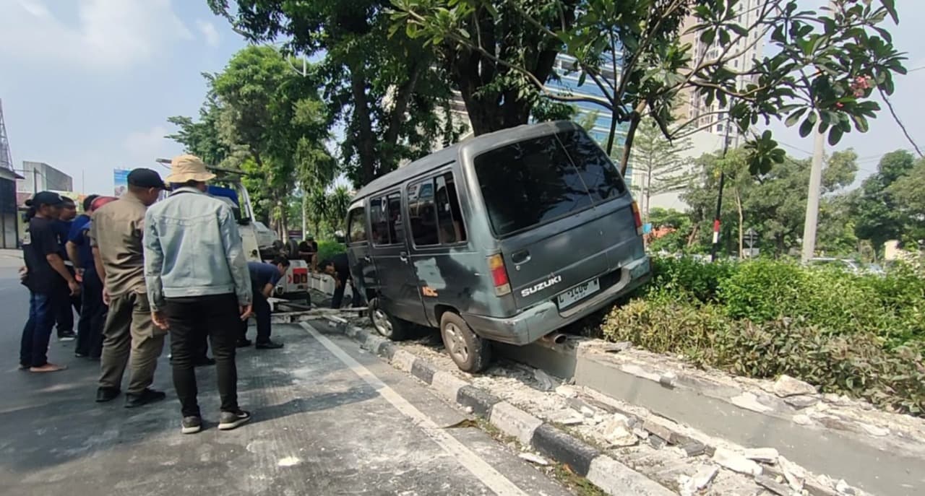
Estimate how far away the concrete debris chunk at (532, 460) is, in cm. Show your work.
Edge pixels: (521, 453), (548, 465)
True size ≈ 18.5 cm
Apparent size = √((548 − 521)² + (465 − 453)²) = 30 px
Focal length ≈ 510 px
Distance from the camera = focal length × true size ÷ apparent size = 510 × 18.5 ÷ 30 = 314.5 cm
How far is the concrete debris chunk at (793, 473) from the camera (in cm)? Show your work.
Edge pixels: (779, 456), (805, 493)
True size ≈ 23.5 cm
Apparent size = √((805 − 779)² + (493 − 456)²) = 45 px
Distance from the camera = focal length × true size ÷ apparent size = 510 × 23.5 ÷ 45 = 266.3 cm
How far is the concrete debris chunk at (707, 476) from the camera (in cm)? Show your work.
Edge pixels: (715, 465), (694, 491)
True size ≈ 17.5 cm
Apparent size = √((715 − 694)² + (491 − 465)²) = 33 px
Distance from the camera = focal length × true size ÷ apparent size = 510 × 17.5 ÷ 33 = 270.5 cm
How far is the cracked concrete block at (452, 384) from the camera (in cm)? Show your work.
Edge pixels: (430, 385), (469, 384)
True size ≈ 34.1 cm
Apparent size = √((469 − 430)² + (385 − 384)²) = 39 px
Distance from the camera = focal length × true size ÷ apparent size = 510 × 34.1 ÷ 39 = 445.9 cm
